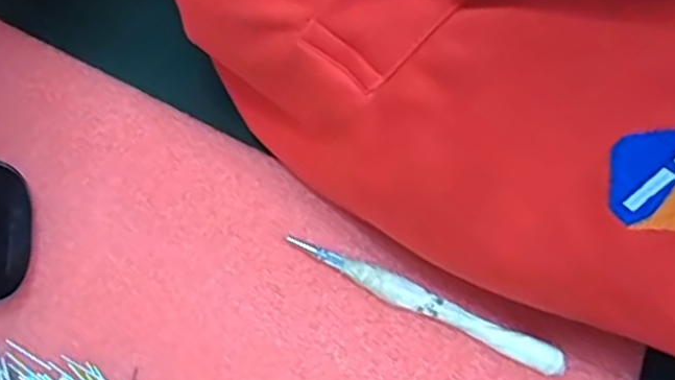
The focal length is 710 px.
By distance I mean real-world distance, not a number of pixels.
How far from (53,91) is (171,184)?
73 millimetres

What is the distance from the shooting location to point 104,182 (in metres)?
0.296

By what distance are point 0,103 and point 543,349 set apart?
24.6 cm

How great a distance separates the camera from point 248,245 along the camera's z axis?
0.295m

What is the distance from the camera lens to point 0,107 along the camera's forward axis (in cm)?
30.1

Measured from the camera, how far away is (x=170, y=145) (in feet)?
1.006

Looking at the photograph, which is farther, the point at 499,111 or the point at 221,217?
the point at 221,217

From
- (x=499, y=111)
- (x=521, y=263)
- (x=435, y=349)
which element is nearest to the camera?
(x=499, y=111)

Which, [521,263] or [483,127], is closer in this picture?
[483,127]

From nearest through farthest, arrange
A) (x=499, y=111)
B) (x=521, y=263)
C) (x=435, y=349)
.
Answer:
(x=499, y=111) < (x=521, y=263) < (x=435, y=349)

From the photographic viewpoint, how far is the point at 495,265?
0.240m

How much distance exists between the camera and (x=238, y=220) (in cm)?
29.8

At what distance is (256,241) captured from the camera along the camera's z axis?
29.6 centimetres

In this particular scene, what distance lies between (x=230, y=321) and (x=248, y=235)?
36mm

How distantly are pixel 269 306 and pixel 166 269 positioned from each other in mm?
44

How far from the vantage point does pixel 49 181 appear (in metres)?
0.291

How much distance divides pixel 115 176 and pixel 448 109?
155mm

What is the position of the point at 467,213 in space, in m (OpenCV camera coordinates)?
(0.038, 0.006, 0.228)

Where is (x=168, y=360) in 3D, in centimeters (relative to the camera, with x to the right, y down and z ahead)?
(-6.5, 6.5, 27.2)

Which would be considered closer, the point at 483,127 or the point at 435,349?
the point at 483,127

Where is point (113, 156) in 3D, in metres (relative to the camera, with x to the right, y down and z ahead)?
(-0.099, -0.015, 0.301)

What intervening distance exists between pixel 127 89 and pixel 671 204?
0.220 m

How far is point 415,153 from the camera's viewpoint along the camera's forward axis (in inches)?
8.77
